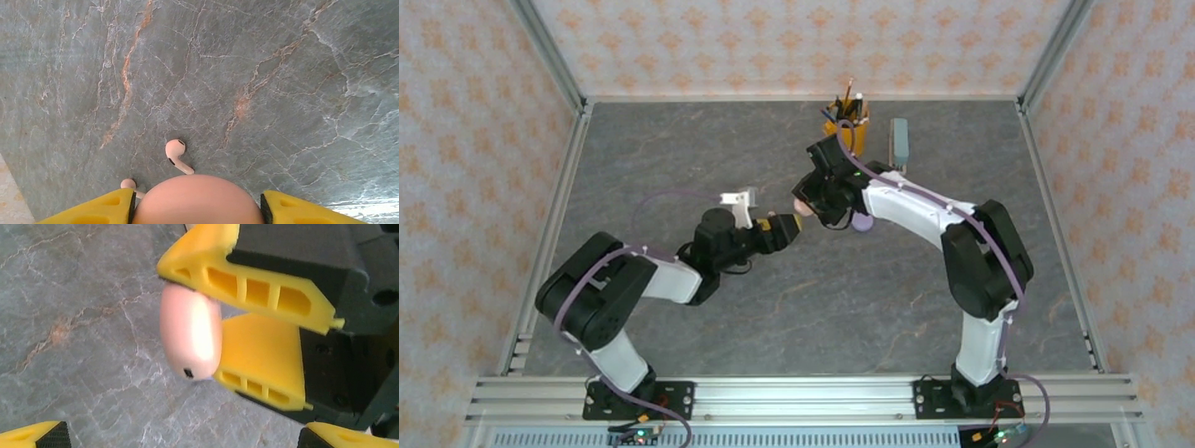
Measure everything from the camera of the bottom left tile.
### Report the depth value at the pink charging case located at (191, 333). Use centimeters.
Around 10.7 centimeters.

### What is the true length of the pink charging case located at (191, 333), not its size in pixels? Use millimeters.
around 35 millimeters

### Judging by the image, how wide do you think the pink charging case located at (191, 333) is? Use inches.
Close to 0.9 inches.

